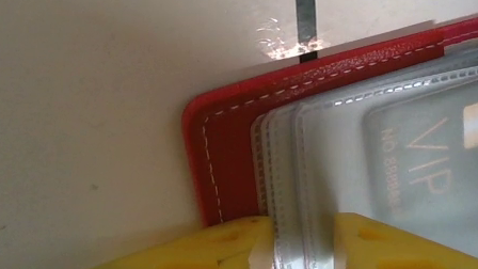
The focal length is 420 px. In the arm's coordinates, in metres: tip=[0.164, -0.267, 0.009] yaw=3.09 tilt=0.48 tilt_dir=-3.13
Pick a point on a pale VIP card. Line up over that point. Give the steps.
Pale VIP card: pixel (432, 160)
Spot straight below the gripper: (297, 232)
Error right in the picture ≈ 0.031 m
Error up in the picture ≈ 0.013 m
Picture right, in the arm's axes = (cos(yaw), sin(yaw)) = (cos(3.09), sin(3.09)) = (-0.999, 0.052)
Picture up, in the arm's axes = (-sin(yaw), cos(yaw)) = (-0.052, -0.999)
Move = error right · picture right + error up · picture up = 0.031 · (-0.999, 0.052) + 0.013 · (-0.052, -0.999) = (-0.032, -0.011) m
Target = tip + move = (0.164, -0.267) + (-0.032, -0.011) = (0.132, -0.278) m
Length of the move = √((-0.032)² + (-0.011)²) = 0.034 m
Lined up before moving (within 0.02 m)? 0.034 ≥ 0.02, so no
